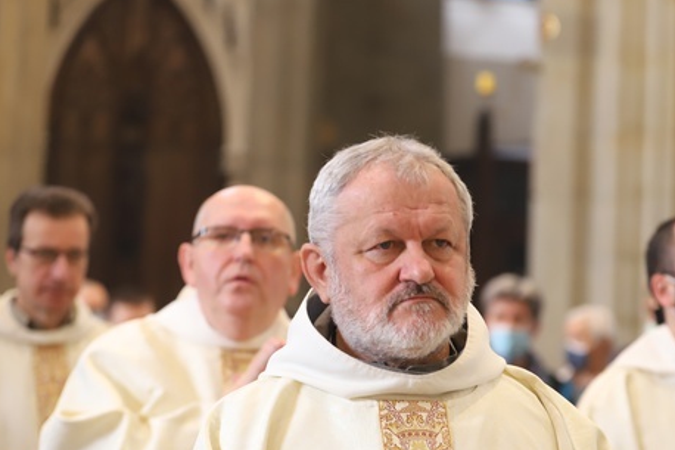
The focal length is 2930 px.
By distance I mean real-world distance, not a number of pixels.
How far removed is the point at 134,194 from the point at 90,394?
15375mm

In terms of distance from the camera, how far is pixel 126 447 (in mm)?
8892

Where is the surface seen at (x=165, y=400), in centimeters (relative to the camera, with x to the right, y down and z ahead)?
(-55, 56, 934)

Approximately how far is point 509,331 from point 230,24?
35.5ft

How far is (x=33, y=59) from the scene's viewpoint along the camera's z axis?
927 inches

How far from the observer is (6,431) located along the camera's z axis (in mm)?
10770

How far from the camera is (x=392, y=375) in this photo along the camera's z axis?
263 inches

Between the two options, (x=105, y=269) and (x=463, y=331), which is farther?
(x=105, y=269)

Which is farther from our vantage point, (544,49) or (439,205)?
(544,49)

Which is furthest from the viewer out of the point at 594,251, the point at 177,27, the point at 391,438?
the point at 177,27

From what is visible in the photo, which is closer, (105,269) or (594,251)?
(594,251)

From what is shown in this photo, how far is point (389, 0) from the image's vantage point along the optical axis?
3383 centimetres

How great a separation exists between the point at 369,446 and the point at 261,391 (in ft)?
1.06

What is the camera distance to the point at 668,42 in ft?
62.7

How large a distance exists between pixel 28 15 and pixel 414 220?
1708 cm

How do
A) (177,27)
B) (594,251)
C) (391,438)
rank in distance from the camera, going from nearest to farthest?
1. (391,438)
2. (594,251)
3. (177,27)

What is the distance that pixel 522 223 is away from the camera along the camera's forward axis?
33278mm

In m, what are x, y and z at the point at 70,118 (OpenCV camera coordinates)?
(-2.20, -0.87, 24.19)

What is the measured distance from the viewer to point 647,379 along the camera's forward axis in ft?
33.1

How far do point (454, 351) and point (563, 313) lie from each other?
1334 centimetres

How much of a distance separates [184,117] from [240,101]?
1.69 ft

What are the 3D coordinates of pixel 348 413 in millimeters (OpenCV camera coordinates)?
(25, 432, 6704)

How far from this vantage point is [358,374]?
6.68m
